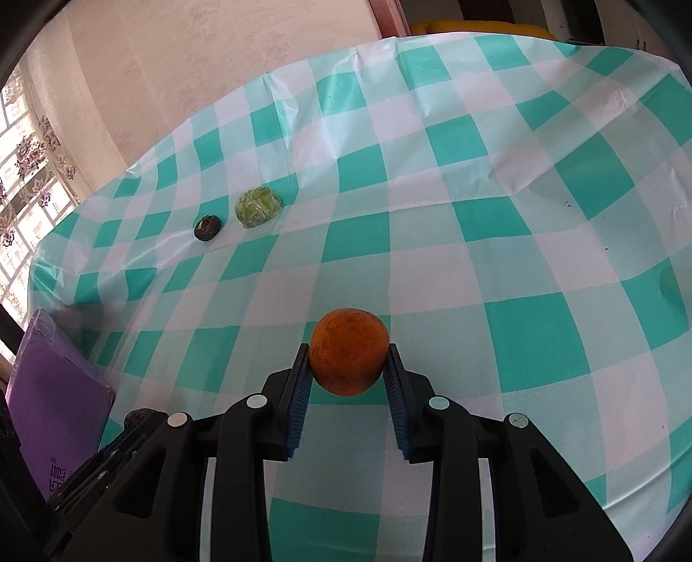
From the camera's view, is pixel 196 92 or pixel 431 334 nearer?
pixel 431 334

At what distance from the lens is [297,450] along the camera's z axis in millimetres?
120

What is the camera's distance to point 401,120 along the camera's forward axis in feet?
0.869

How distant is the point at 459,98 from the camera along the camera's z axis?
22.9 cm

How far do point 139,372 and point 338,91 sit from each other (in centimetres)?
39.4

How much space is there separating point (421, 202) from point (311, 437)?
0.678 ft

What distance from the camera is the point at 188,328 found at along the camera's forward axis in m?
0.215

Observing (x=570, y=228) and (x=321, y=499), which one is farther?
(x=570, y=228)

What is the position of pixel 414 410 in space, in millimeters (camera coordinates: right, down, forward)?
(20, 38, 73)

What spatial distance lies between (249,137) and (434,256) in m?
0.310

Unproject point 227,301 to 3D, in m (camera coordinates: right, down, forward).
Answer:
(-0.108, 0.012, 0.222)

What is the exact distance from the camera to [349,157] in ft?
0.971

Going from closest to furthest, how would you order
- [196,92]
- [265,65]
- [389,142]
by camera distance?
[389,142], [265,65], [196,92]

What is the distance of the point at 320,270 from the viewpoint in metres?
0.209

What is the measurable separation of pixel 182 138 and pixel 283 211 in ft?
0.869

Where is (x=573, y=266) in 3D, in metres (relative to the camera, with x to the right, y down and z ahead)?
(0.156, -0.015, 0.135)

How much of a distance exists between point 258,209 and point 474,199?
23.1cm

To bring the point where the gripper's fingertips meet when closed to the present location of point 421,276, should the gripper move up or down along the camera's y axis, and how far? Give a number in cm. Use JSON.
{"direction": "up", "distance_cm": 4.4}

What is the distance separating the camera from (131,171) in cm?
38.2

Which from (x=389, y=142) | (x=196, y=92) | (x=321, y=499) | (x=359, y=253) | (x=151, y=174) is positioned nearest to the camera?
(x=321, y=499)

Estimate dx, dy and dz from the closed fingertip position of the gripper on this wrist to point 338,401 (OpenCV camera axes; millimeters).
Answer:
(-6, 25, 5)

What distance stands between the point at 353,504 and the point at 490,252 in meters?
0.176

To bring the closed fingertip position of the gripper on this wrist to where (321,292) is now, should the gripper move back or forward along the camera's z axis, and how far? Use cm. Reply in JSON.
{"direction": "forward", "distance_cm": 6.3}

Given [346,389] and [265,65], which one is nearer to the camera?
[346,389]

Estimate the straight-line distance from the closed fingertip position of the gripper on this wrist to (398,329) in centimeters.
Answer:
3.9

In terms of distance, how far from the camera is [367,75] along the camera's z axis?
0.257 m

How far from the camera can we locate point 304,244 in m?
0.241
